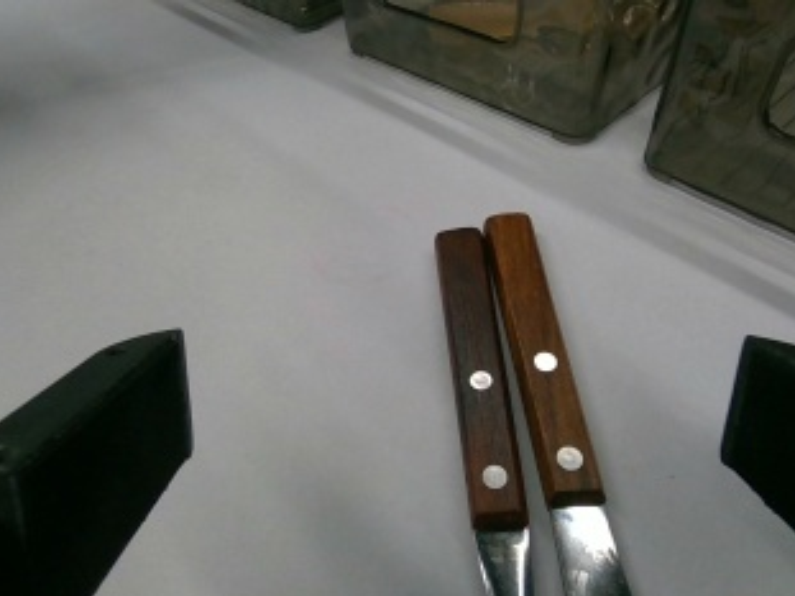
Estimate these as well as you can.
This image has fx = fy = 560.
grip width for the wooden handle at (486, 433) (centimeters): 1.3
